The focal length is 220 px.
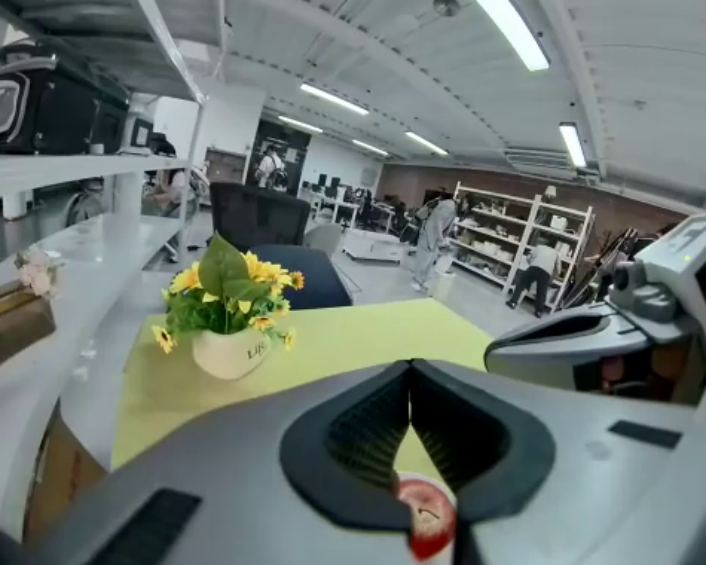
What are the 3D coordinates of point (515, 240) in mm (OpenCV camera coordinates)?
(3056, -757, 3510)

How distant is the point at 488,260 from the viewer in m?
4.16

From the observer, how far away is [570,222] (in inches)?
105.04

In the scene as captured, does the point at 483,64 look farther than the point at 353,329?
Yes

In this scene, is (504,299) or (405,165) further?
(405,165)

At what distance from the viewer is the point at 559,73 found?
104.1 centimetres

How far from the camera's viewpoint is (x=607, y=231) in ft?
7.36

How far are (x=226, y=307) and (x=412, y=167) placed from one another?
606.2cm

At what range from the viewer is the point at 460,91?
224.3 centimetres

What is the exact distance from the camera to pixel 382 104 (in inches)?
138.84

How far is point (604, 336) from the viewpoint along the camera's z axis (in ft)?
0.27

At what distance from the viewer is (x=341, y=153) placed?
16.038ft

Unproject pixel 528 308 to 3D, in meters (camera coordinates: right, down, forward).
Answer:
(3.014, 0.549, 3.197)

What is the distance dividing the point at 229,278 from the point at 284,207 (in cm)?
85.5

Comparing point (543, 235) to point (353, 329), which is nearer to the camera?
point (353, 329)

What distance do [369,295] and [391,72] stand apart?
3.12 metres

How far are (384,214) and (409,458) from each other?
16.460ft
